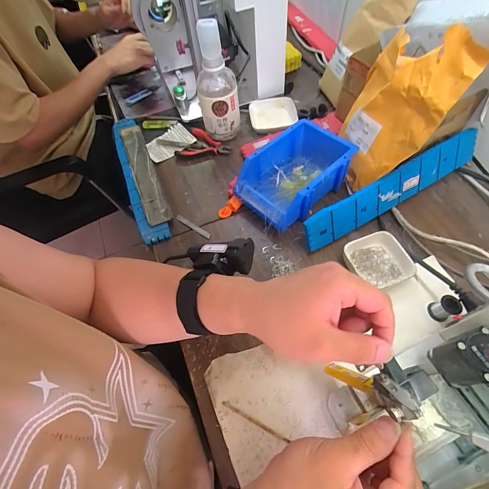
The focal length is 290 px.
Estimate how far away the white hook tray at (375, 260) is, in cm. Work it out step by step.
Edges: (349, 270), (403, 247)
True span ~ 8.8 cm
Span in the image = sqrt((403 - 349)**2 + (270 - 247)**2) = 59 px
Depth = focal length * true span / span in the image = 290 * 8.8 / 59 = 43.3 cm
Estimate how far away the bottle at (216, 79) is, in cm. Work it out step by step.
Edges: (210, 18), (222, 141)
True span ~ 24.3 cm
Span in the image = sqrt((222 - 210)**2 + (141 - 18)**2) = 124 px
Depth = focal length * true span / span in the image = 290 * 24.3 / 124 = 56.8 cm
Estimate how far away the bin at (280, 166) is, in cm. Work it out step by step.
Edges: (252, 210), (337, 135)
True span ~ 19.6 cm
Span in the image = sqrt((337 - 252)**2 + (210 - 135)**2) = 113 px
Depth = focal length * true span / span in the image = 290 * 19.6 / 113 = 50.3 cm
